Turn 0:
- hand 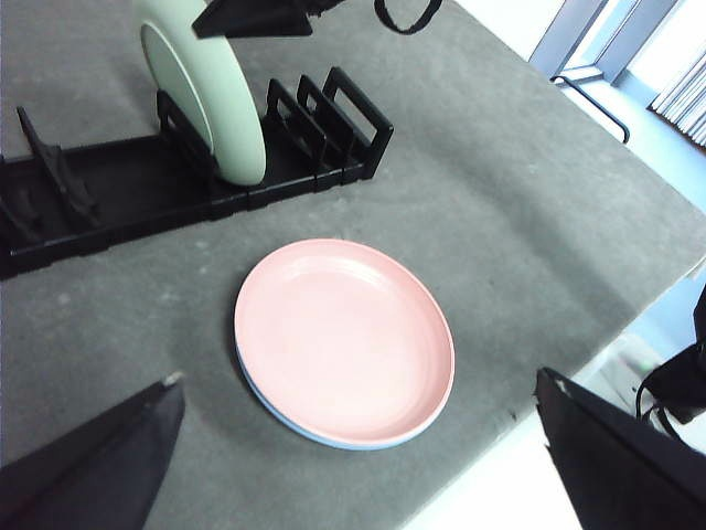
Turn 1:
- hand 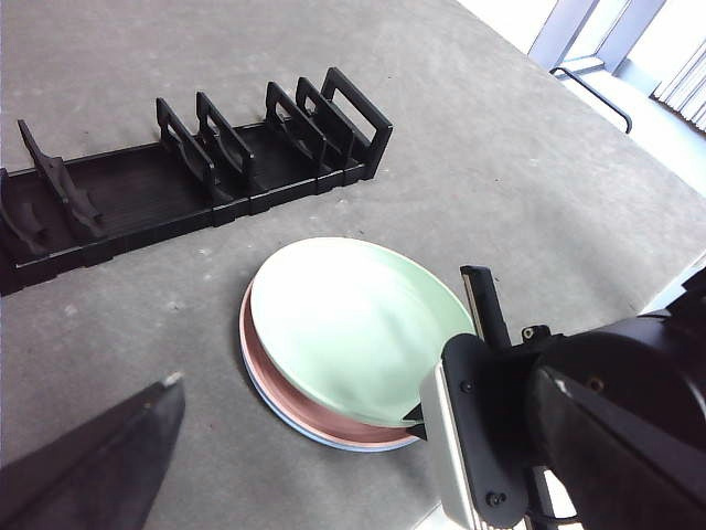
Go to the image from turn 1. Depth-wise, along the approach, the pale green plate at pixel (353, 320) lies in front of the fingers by 30.3 cm.
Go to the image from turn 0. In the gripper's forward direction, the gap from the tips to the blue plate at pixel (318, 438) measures 20.2 cm.
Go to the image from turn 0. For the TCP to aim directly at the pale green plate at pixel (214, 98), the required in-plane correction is 11.3 cm left and 5.6 cm up.
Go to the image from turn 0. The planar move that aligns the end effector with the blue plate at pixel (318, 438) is 3.3 cm left and 18.2 cm down.
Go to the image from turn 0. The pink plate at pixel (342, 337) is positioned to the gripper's left.
